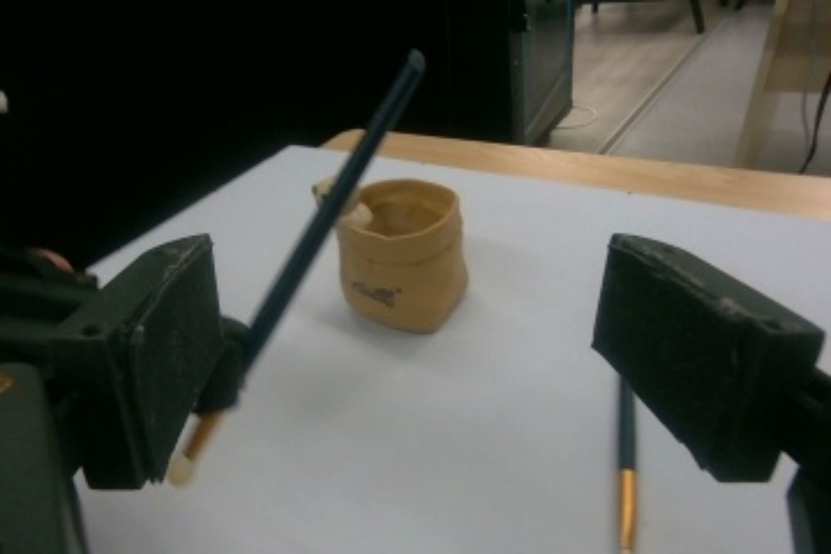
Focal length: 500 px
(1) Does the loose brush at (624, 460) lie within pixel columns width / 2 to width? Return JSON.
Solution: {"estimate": "yes"}
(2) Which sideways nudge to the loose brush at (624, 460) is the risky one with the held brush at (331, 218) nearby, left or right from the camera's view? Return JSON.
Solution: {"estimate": "left"}
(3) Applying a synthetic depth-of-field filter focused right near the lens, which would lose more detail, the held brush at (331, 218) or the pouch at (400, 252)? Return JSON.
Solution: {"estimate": "the pouch"}
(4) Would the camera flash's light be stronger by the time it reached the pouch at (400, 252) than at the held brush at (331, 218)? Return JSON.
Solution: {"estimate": "no"}
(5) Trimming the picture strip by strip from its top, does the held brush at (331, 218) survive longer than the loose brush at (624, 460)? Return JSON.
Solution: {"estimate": "no"}
